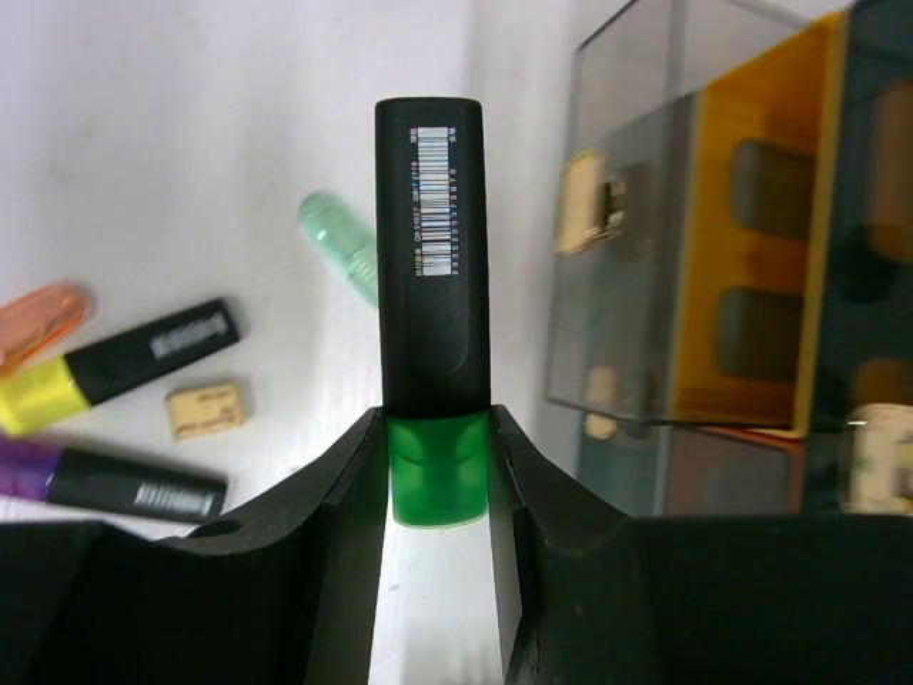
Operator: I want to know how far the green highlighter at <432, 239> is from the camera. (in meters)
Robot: I'd say 0.126 m.
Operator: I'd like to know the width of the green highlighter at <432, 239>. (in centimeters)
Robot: It measures about 2.5 cm.
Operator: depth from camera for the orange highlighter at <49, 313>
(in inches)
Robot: The camera is 9.8 in from the orange highlighter at <49, 313>.
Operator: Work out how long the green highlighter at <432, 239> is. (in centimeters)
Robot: It comes to about 9.8 cm.
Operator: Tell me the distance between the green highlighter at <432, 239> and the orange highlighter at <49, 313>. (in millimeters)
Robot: approx 216 mm
